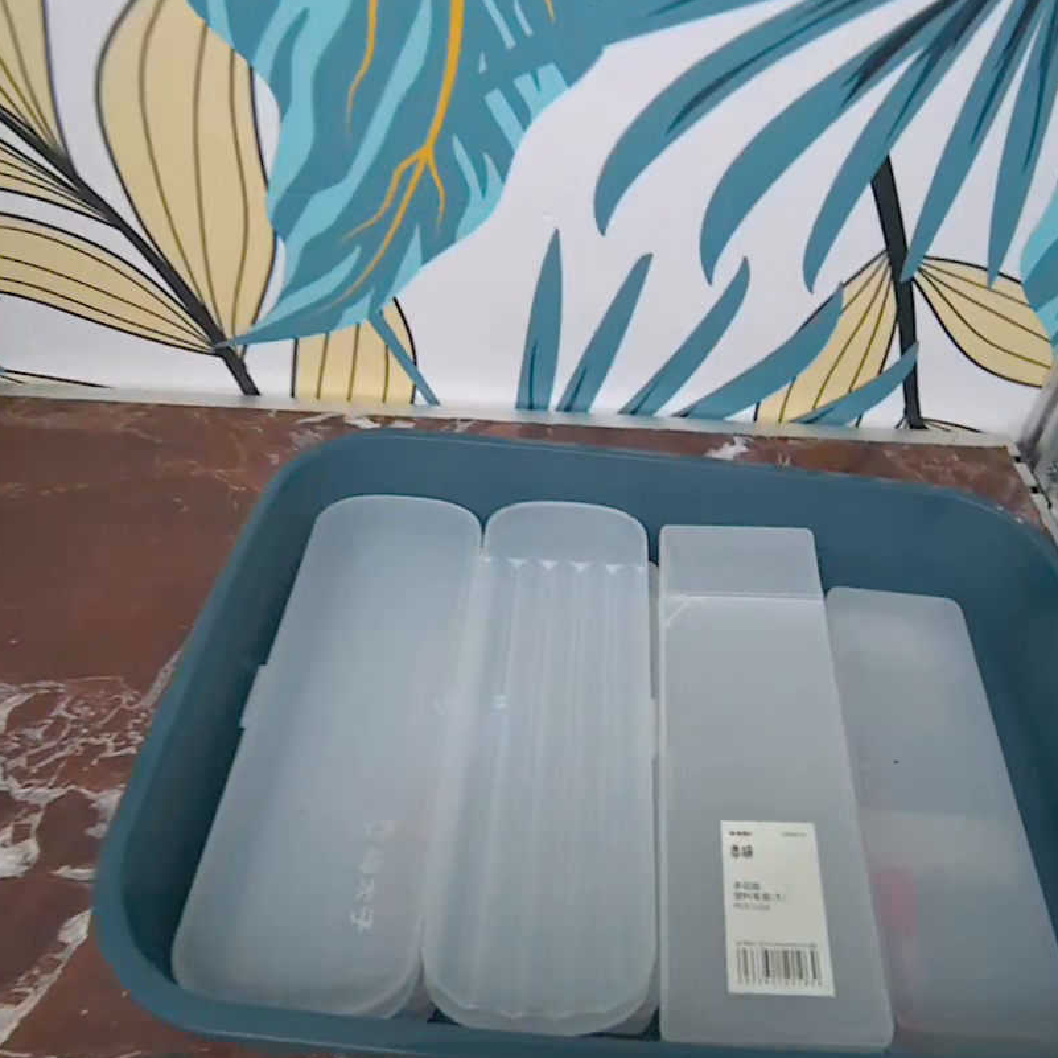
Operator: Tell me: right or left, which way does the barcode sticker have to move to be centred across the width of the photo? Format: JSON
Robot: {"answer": "left"}
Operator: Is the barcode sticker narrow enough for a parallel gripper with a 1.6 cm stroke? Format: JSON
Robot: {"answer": false}
